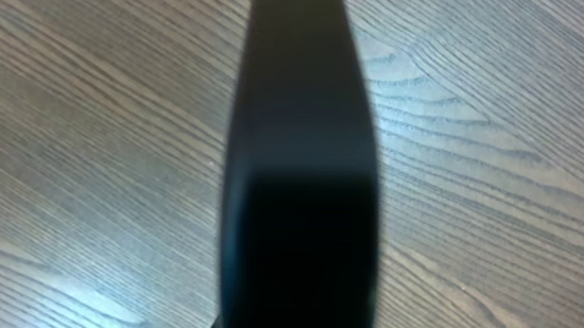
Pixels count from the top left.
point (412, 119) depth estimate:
14.5 in.
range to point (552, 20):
14.5 in.
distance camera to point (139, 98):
13.5 in.
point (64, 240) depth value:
14.0 in.
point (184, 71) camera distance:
13.5 in.
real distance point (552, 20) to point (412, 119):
5.1 in.
